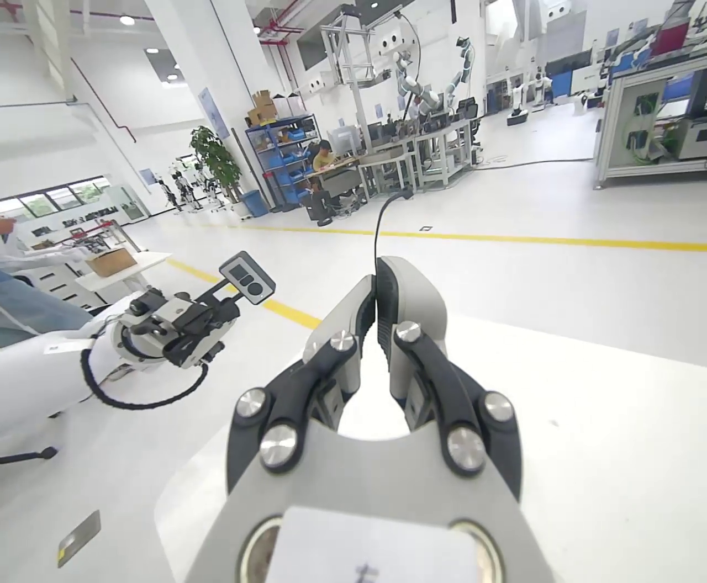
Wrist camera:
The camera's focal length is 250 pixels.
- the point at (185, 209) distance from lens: 21.4 feet
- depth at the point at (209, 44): 13.8 feet
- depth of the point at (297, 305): 6.8 feet
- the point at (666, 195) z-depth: 6.7 feet
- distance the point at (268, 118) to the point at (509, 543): 19.0 feet
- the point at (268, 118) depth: 15.1 feet
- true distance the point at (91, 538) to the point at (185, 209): 23.9 feet
